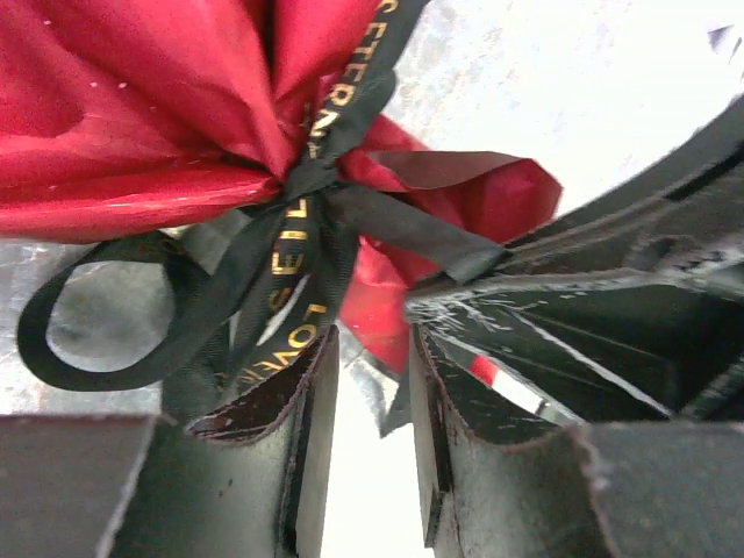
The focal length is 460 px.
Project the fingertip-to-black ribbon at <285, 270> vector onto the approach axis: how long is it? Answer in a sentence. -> The approach-axis offset between the TCP and the black ribbon at <285, 270> is 0.6 centimetres.
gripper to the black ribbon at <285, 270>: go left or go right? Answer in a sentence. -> From the hand's current position, the black ribbon at <285, 270> is to the left.
